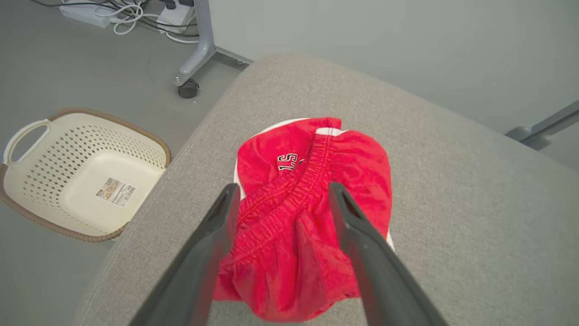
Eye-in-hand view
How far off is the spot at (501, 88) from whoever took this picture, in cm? Around 51 centimeters
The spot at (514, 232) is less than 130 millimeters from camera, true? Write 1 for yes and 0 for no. 0
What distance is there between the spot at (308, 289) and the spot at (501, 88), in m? Around 0.69 meters
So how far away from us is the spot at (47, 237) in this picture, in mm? Around 511 millimeters
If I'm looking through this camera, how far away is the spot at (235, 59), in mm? Around 781 millimeters
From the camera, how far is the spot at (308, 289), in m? Around 0.13 meters
